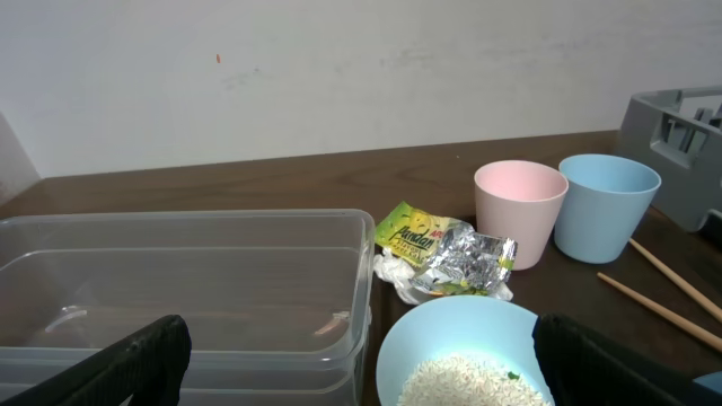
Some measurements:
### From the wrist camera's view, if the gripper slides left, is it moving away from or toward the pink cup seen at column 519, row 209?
away from

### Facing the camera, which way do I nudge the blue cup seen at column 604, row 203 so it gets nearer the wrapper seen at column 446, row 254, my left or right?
right

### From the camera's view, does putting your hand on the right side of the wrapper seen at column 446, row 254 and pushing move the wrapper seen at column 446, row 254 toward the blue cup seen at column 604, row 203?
no

